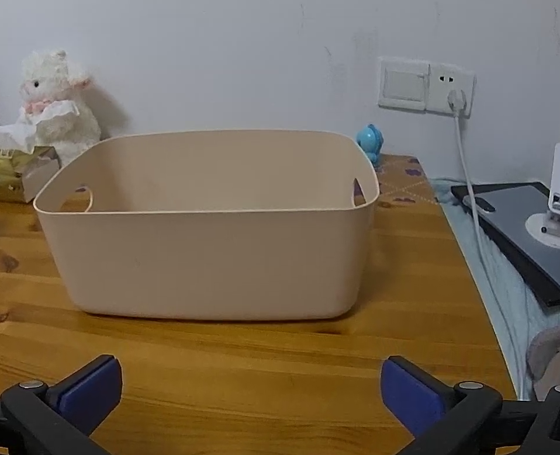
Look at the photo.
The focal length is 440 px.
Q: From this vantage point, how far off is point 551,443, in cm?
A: about 6.0 cm
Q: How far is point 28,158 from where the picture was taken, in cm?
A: about 61.1 cm
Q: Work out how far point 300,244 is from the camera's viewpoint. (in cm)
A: about 33.0 cm
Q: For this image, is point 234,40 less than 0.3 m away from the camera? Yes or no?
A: no
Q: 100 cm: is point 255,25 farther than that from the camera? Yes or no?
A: no
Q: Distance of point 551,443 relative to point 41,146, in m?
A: about 0.761 m
